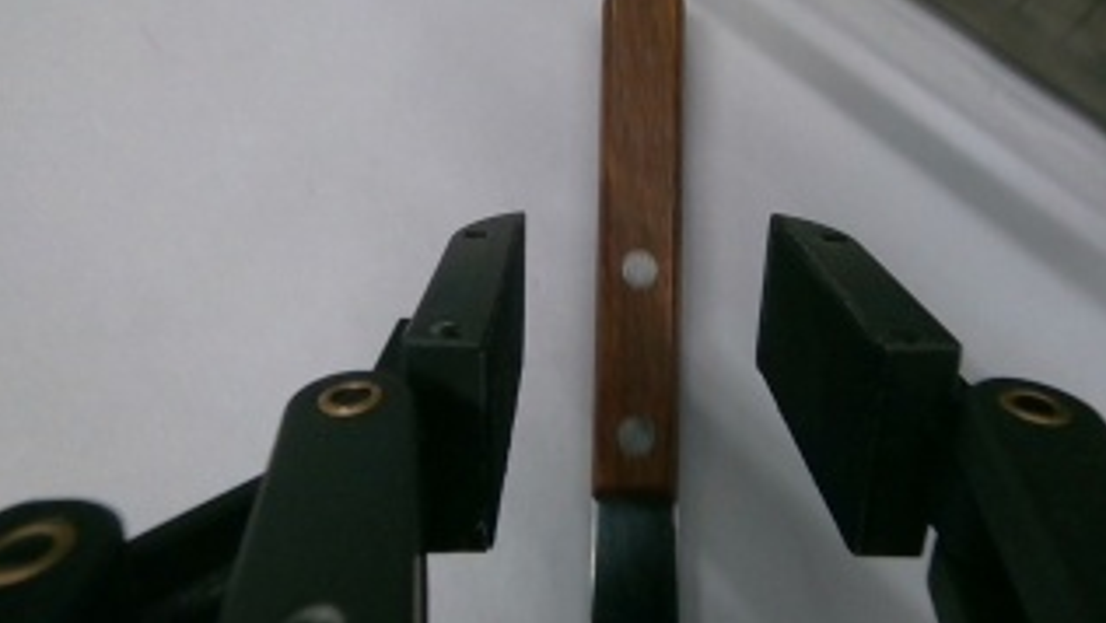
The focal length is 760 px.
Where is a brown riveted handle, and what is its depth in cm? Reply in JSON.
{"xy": [635, 467], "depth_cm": 11.7}
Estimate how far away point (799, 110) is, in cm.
14.7
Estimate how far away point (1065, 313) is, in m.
0.126
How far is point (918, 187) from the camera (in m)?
0.138
